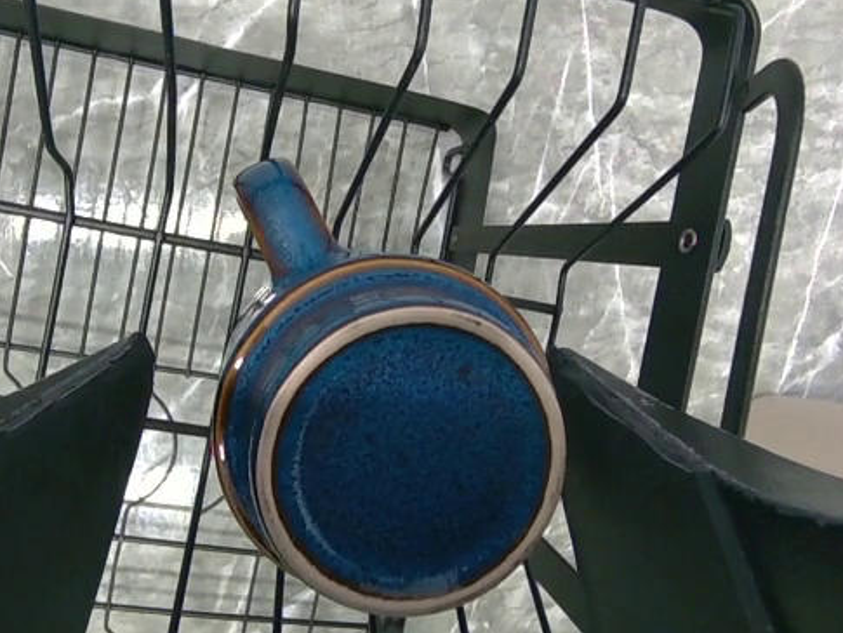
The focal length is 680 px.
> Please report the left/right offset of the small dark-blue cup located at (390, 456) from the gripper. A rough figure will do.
Right 9 mm
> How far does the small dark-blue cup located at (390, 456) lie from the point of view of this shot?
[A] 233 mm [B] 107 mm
B
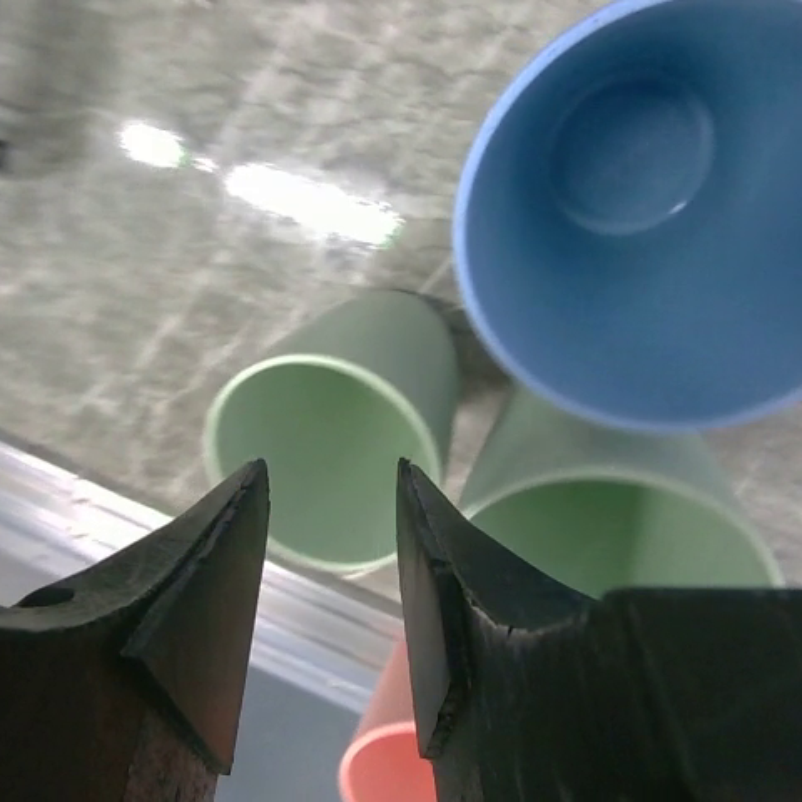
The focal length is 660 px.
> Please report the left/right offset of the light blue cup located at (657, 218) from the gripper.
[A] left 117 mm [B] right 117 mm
B
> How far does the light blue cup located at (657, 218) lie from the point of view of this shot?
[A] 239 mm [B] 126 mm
A
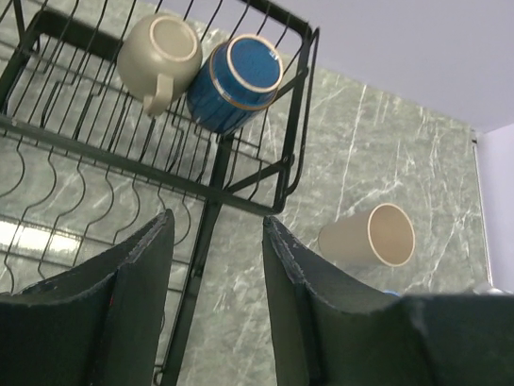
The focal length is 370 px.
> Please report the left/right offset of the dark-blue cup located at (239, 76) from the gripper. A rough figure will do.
Right 9 mm
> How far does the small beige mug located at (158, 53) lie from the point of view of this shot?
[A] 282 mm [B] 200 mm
A
